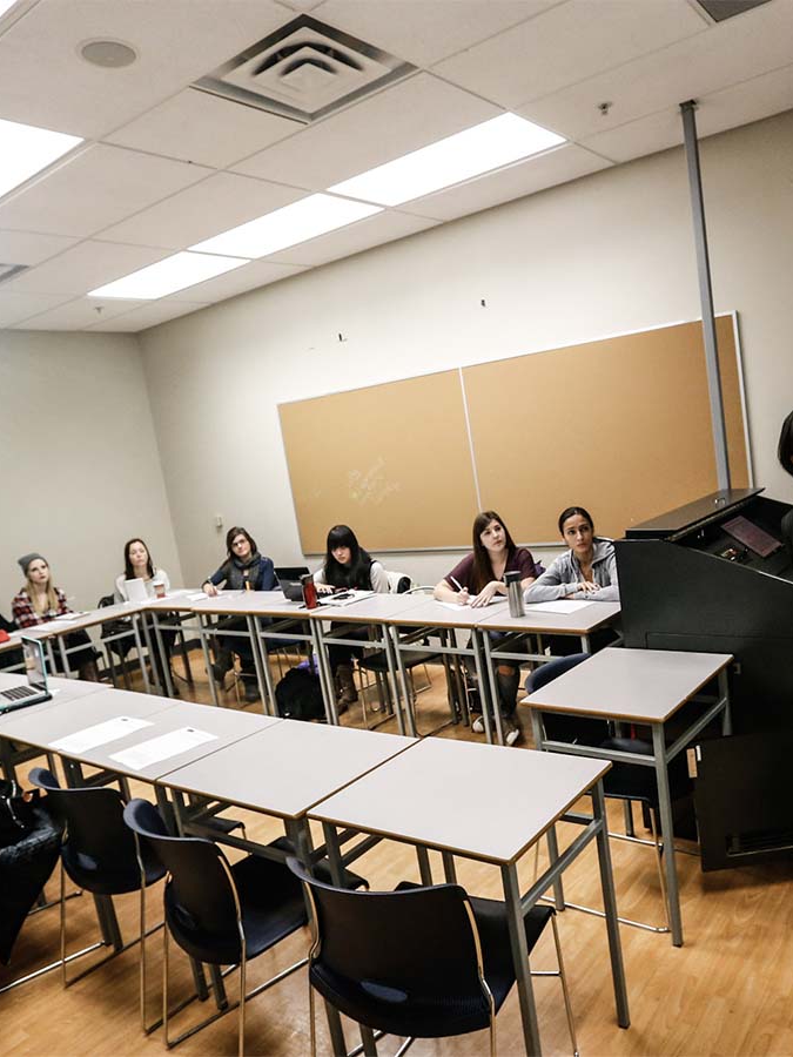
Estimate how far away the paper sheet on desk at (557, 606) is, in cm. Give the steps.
Edges: (526, 605), (589, 605)
Actual size: about 30.6 cm
Size in the image = 589 - 526 = 63 px
Focal length: about 760 px
Distance from the camera = focal length * actual size / size in the image = 760 * 30.6 / 63 = 369.1 cm
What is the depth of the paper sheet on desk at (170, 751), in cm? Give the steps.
Edges: (110, 757), (218, 737)
Actual size: about 37.6 cm
Size in the image = sqrt((218 - 110)^2 + (757 - 737)^2) = 110 px
Distance from the camera = focal length * actual size / size in the image = 760 * 37.6 / 110 = 259.8 cm
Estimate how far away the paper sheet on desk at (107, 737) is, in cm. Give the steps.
Edges: (57, 751), (142, 719)
Actual size: about 34.2 cm
Size in the image = sqrt((142 - 57)^2 + (751 - 719)^2) = 91 px
Distance from the camera = focal length * actual size / size in the image = 760 * 34.2 / 91 = 285.6 cm
